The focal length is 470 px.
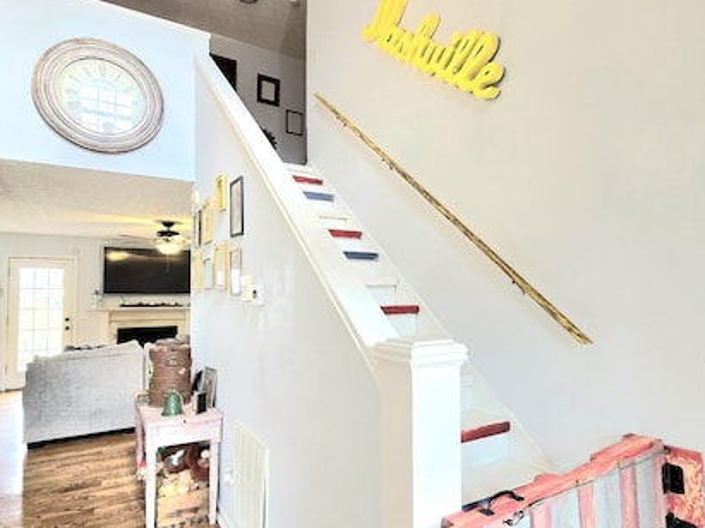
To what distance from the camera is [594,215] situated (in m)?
1.90

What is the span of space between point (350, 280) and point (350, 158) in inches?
96.2

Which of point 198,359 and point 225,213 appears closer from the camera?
point 225,213

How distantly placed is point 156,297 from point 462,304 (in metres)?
7.34

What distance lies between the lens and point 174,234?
6.46m

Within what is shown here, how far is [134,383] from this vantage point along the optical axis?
5.12 metres

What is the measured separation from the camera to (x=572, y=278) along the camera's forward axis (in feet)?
6.46

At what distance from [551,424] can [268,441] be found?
128 centimetres

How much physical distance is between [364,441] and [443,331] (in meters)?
1.42

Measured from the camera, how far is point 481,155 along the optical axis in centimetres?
254

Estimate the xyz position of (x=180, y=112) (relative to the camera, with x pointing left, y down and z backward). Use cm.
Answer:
(145, -129, -426)

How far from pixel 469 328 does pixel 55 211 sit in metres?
5.21

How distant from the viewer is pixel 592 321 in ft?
6.12

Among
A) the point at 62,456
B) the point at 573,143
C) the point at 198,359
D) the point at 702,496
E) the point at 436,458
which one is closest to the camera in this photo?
the point at 436,458

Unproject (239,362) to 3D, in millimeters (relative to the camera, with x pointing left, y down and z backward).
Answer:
(618, 557, -2671)

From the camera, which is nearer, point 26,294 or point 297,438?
point 297,438

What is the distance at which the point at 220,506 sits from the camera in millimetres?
2959

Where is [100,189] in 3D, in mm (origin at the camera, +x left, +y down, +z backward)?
(2270, -665, -4544)

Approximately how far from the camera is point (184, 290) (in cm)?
892

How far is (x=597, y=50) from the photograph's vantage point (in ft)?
6.31

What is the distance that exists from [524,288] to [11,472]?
14.1ft

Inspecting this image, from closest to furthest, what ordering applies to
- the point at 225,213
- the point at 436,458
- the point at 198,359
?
the point at 436,458 < the point at 225,213 < the point at 198,359

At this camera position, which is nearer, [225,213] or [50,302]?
[225,213]
